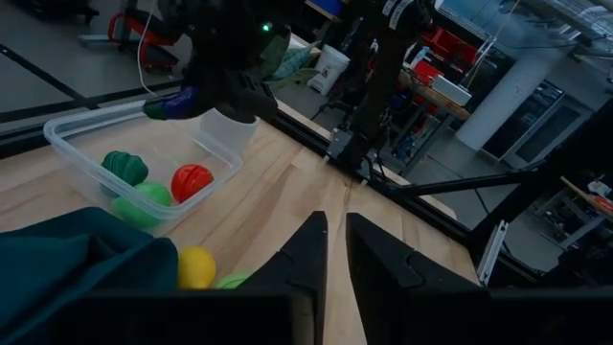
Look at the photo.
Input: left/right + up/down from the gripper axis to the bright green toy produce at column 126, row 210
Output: left: 206mm, down: 93mm
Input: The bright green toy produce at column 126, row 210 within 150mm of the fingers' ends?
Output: no
